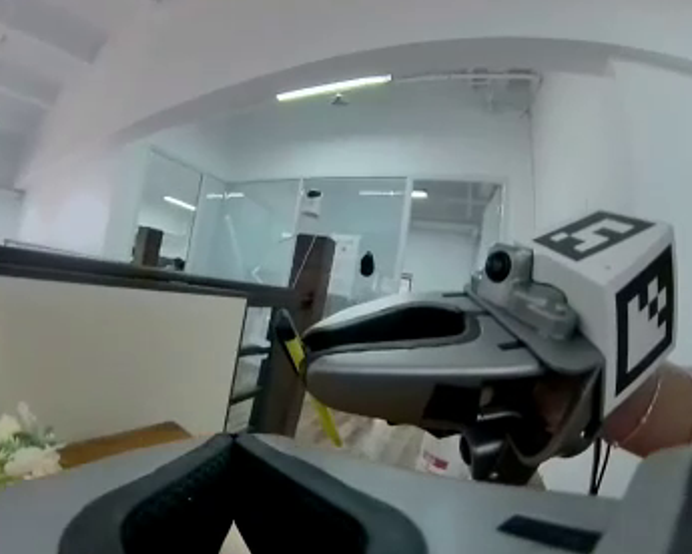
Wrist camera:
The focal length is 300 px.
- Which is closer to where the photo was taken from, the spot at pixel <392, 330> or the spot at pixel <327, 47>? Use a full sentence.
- Of the spot at pixel <327, 47> and the spot at pixel <392, 330>, the one nearer the lens is the spot at pixel <392, 330>.
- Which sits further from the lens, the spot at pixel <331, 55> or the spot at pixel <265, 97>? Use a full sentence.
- Of the spot at pixel <265, 97> and the spot at pixel <331, 55>, the one farther from the camera is the spot at pixel <265, 97>.
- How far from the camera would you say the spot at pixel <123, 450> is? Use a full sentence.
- From the lens, the spot at pixel <123, 450> is about 34.1 cm away.
